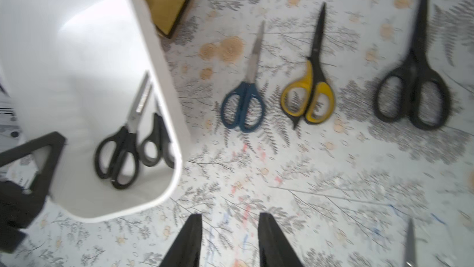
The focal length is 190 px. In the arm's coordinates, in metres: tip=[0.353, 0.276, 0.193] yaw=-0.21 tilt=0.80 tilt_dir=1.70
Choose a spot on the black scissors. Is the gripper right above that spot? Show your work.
Black scissors: at (415, 73)
Spot straight below the gripper: (274, 192)
Gap right in the picture ~ 0.172 m
Gap up in the picture ~ 0.130 m
Picture right, in the arm's axes = (cos(yaw), sin(yaw)) = (cos(-0.21), sin(-0.21)) = (0.978, -0.208)
Picture up, in the arm's axes = (-sin(yaw), cos(yaw)) = (0.208, 0.978)
Move = gap right * picture right + gap up * picture up = 0.172 * (0.978, -0.208) + 0.130 * (0.208, 0.978) = (0.195, 0.091) m
New position = tip + move = (0.353, 0.276) + (0.195, 0.091) = (0.548, 0.367) m
Length of the move = sqrt(0.195**2 + 0.091**2) = 0.215 m
Lined up (within 0.02 m)? 0.215 >= 0.02, so no
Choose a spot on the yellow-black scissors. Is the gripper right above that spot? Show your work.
Yellow-black scissors: at (314, 84)
Spot straight below the gripper: (274, 192)
Gap right in the picture ~ 0.060 m
Gap up in the picture ~ 0.129 m
Picture right, in the arm's axes = (cos(yaw), sin(yaw)) = (cos(-0.21), sin(-0.21)) = (0.978, -0.208)
Picture up, in the arm's axes = (-sin(yaw), cos(yaw)) = (0.208, 0.978)
Move = gap right * picture right + gap up * picture up = 0.060 * (0.978, -0.208) + 0.129 * (0.208, 0.978) = (0.086, 0.114) m
New position = tip + move = (0.353, 0.276) + (0.086, 0.114) = (0.439, 0.390) m
Length of the move = sqrt(0.086**2 + 0.114**2) = 0.143 m
Lined up (within 0.02 m)? 0.143 >= 0.02, so no
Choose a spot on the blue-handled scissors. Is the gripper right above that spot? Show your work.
Blue-handled scissors: at (246, 92)
Spot straight below the gripper: (274, 192)
Gap right in the picture ~ -0.032 m
Gap up in the picture ~ 0.130 m
Picture right, in the arm's axes = (cos(yaw), sin(yaw)) = (cos(-0.21), sin(-0.21)) = (0.978, -0.208)
Picture up, in the arm's axes = (-sin(yaw), cos(yaw)) = (0.208, 0.978)
Move = gap right * picture right + gap up * picture up = -0.032 * (0.978, -0.208) + 0.130 * (0.208, 0.978) = (-0.004, 0.134) m
New position = tip + move = (0.353, 0.276) + (-0.004, 0.134) = (0.349, 0.410) m
Length of the move = sqrt((-0.004)**2 + 0.134**2) = 0.134 m
Lined up (within 0.02 m)? 0.134 >= 0.02, so no
